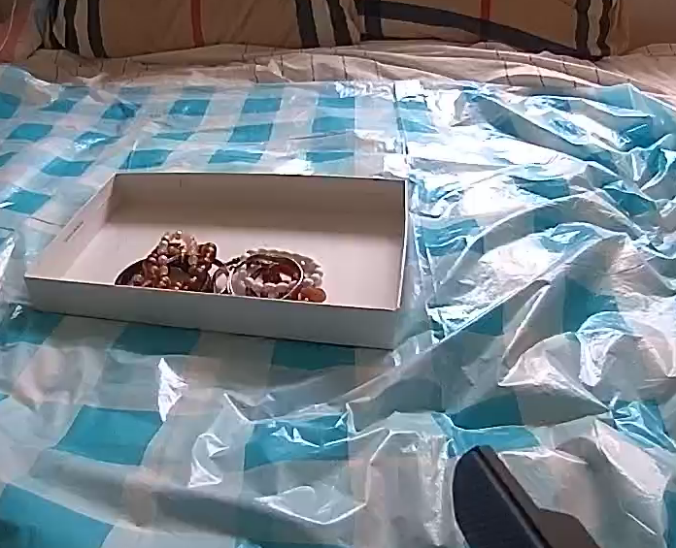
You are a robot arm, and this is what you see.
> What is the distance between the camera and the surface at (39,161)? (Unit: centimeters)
about 68.9 cm
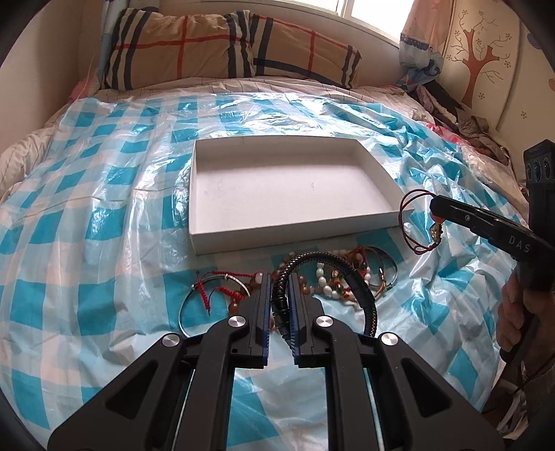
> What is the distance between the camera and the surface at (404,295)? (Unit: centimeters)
about 20.6 cm
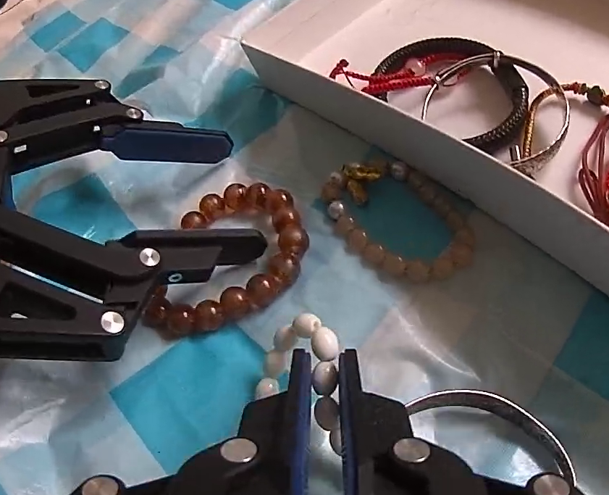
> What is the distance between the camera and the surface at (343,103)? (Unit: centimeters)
about 18.2 cm
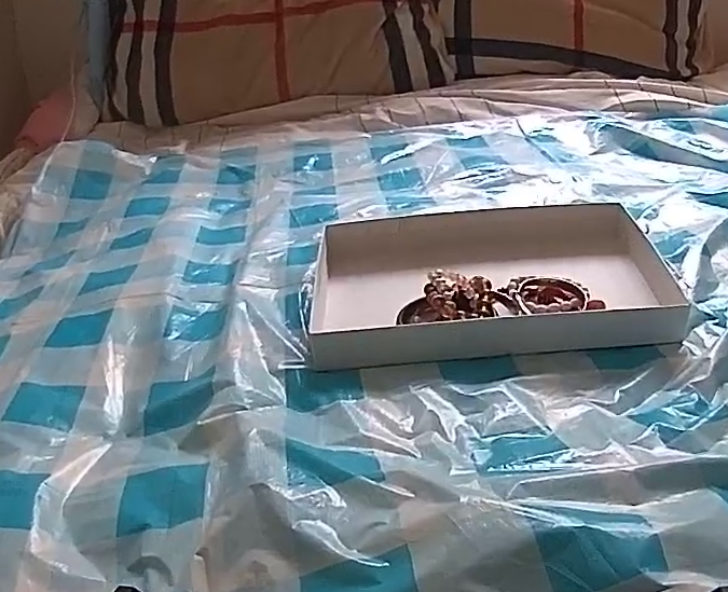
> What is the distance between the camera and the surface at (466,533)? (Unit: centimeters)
about 29.0 cm
